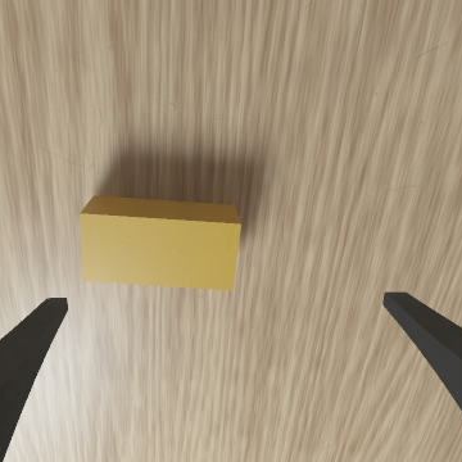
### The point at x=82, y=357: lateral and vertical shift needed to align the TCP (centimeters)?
left: 8.2; down: 10.2

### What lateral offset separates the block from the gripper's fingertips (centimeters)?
left: 2.6

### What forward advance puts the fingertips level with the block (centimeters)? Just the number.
6.2

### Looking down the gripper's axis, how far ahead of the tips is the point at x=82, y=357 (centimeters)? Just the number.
9.4

